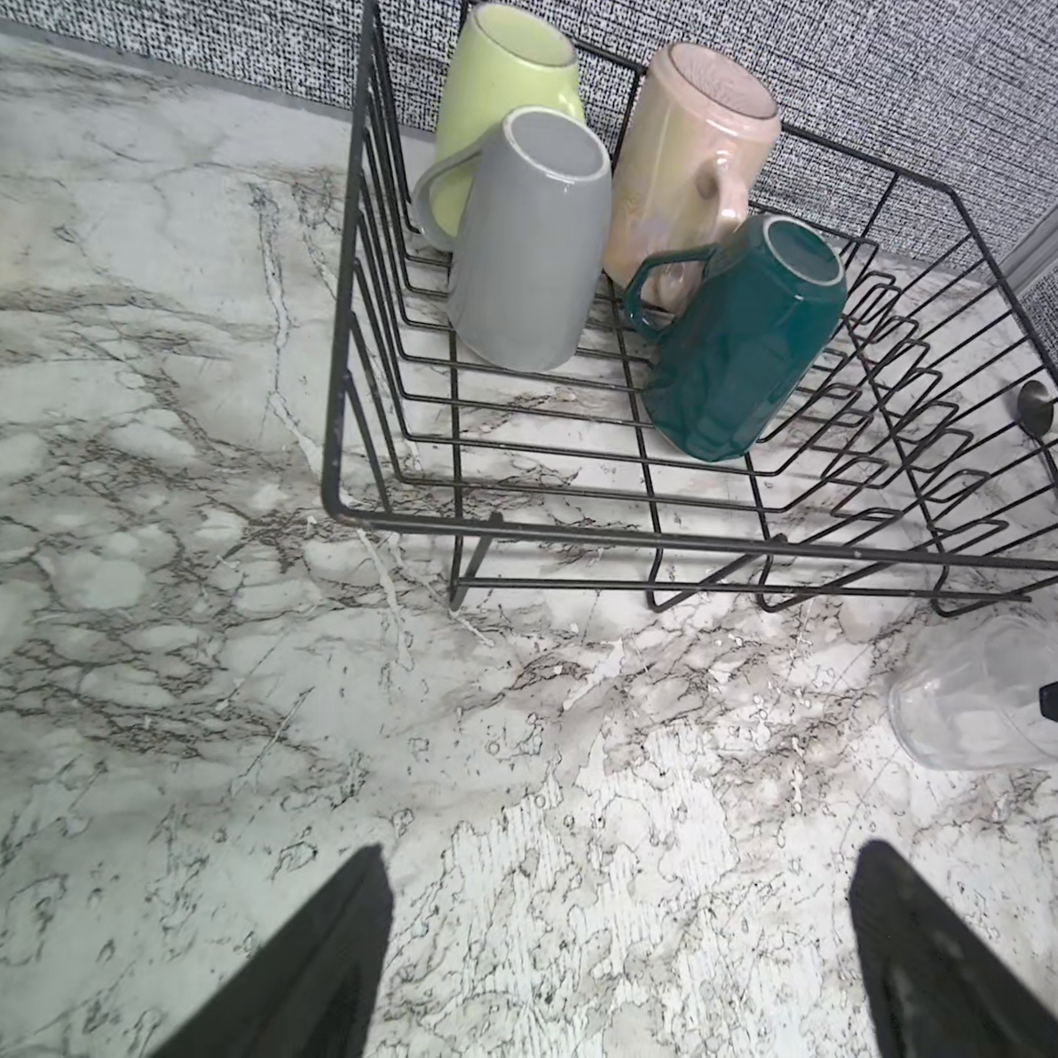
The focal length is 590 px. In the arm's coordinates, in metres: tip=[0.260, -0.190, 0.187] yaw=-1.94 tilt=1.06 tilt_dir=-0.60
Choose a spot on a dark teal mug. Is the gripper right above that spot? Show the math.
Dark teal mug: at (754, 327)
Spot straight below the gripper: (440, 903)
Error right in the image: about 0.102 m
Error up in the image: about 0.229 m
Image right, in the arm's axes = (cos(yaw), sin(yaw)) = (cos(-1.94), sin(-1.94)) = (-0.361, -0.933)
Image up, in the arm's axes = (-sin(yaw), cos(yaw)) = (0.933, -0.361)
Move = error right * image right + error up * image up = 0.102 * (-0.361, -0.933) + 0.229 * (0.933, -0.361) = (0.177, -0.178) m
Goal = tip + move = (0.260, -0.190) + (0.177, -0.178) = (0.437, -0.368) m
Length of the move = sqrt(0.177^2 + (-0.178)^2) = 0.251 m
Lined up (within 0.02 m)? 0.251 >= 0.02, so no
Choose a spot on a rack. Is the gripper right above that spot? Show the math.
Rack: at (890, 493)
Spot straight below the gripper: (440, 903)
Error right in the image: about 0.298 m
Error up in the image: about 0.255 m
Image right, in the arm's axes = (cos(yaw), sin(yaw)) = (cos(-1.94), sin(-1.94)) = (-0.361, -0.933)
Image up, in the arm's axes = (-sin(yaw), cos(yaw)) = (0.933, -0.361)
Move = error right * image right + error up * image up = 0.298 * (-0.361, -0.933) + 0.255 * (0.933, -0.361) = (0.130, -0.370) m
Goal = tip + move = (0.260, -0.190) + (0.130, -0.370) = (0.390, -0.560) m
Length of the move = sqrt(0.130^2 + (-0.370)^2) = 0.392 m
Lined up (within 0.02 m)? 0.392 >= 0.02, so no
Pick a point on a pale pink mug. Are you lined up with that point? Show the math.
Pale pink mug: at (707, 120)
Spot straight below the gripper: (440, 903)
Error right in the image: about 0.070 m
Error up in the image: about 0.338 m
Image right, in the arm's axes = (cos(yaw), sin(yaw)) = (cos(-1.94), sin(-1.94)) = (-0.361, -0.933)
Image up, in the arm's axes = (-sin(yaw), cos(yaw)) = (0.933, -0.361)
Move = error right * image right + error up * image up = 0.070 * (-0.361, -0.933) + 0.338 * (0.933, -0.361) = (0.290, -0.187) m
Goal = tip + move = (0.260, -0.190) + (0.290, -0.187) = (0.550, -0.377) m
Length of the move = sqrt(0.290^2 + (-0.187)^2) = 0.345 m
Lined up (within 0.02 m)? 0.345 >= 0.02, so no
